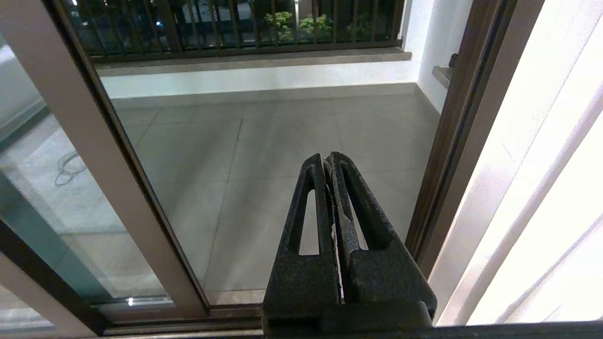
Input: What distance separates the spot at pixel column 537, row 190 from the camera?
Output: 349 mm
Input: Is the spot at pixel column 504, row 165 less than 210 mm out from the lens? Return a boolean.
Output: false
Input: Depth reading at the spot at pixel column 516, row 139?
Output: 352 mm
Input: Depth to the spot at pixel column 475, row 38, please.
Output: 374 mm
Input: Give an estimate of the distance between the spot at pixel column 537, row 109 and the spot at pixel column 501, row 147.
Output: 65 mm
